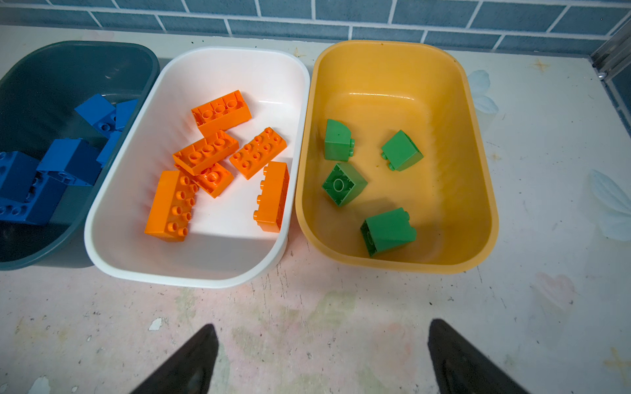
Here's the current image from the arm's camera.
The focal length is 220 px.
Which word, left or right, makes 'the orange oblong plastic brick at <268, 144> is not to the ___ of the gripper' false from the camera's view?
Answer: left
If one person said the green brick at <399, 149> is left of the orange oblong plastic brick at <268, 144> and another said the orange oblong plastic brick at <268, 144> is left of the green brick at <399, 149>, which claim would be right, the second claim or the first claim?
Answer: the second claim
